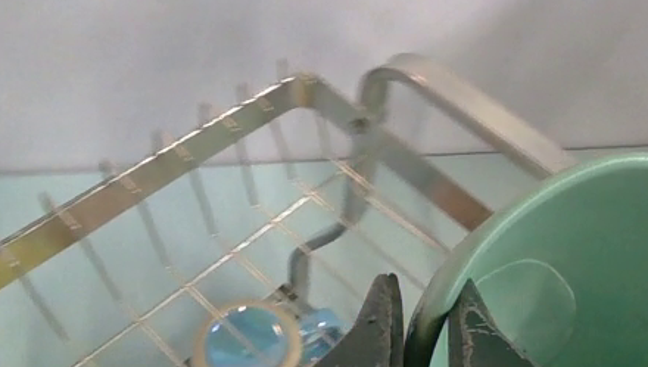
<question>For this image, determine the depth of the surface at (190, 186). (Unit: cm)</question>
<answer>Maybe 80.7 centimetres.</answer>
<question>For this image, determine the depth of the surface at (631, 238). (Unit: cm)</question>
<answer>Maybe 14.6 centimetres.</answer>
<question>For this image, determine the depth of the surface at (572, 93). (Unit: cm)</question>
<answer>Maybe 78.2 centimetres.</answer>
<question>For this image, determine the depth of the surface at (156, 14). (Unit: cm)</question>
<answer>Maybe 65.0 centimetres.</answer>
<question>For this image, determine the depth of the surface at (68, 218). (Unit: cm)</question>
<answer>Maybe 34.1 centimetres.</answer>
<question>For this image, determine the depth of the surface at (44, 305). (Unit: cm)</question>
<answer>Maybe 70.7 centimetres.</answer>
